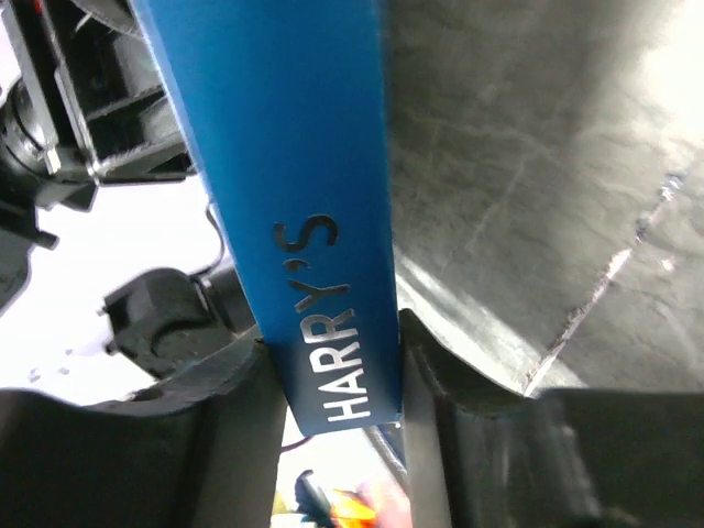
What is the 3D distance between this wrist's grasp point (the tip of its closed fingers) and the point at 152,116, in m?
0.126

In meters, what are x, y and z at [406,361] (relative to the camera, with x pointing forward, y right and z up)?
(0.104, 0.011, -0.024)

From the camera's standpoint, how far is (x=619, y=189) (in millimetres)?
92

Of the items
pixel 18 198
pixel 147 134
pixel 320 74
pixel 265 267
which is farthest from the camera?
pixel 18 198

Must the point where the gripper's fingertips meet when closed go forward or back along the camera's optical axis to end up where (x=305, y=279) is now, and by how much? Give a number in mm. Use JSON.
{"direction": "back", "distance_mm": 54}

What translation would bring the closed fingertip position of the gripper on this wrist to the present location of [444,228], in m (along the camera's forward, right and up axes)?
(0.007, 0.036, 0.031)

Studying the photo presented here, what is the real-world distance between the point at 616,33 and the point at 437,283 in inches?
4.43

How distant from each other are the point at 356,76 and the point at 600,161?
0.058 meters

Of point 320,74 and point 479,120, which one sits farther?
point 479,120

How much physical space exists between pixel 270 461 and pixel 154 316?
280 millimetres

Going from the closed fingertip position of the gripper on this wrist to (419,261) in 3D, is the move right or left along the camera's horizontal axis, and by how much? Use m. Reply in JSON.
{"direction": "right", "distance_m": 0.031}

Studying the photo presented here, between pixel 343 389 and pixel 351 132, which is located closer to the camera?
pixel 351 132

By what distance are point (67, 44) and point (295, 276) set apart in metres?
0.172

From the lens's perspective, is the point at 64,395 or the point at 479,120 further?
the point at 64,395

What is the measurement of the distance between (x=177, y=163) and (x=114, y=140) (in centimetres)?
3.0

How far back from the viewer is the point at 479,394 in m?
0.074

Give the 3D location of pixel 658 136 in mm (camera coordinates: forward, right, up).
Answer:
(81, 57, 24)

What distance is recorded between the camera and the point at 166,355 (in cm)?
35.6

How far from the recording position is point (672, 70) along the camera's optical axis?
0.245ft

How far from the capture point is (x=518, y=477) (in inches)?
1.51

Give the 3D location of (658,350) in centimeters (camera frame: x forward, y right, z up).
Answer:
(10.1, 7.0, -2.1)

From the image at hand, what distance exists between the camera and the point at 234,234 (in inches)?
3.41

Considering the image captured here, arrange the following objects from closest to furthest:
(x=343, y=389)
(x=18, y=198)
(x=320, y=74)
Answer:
1. (x=320, y=74)
2. (x=343, y=389)
3. (x=18, y=198)

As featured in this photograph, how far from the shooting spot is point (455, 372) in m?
0.087

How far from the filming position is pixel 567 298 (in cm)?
11.9

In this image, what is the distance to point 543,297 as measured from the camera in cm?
12.7

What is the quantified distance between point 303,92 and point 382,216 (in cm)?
2.9
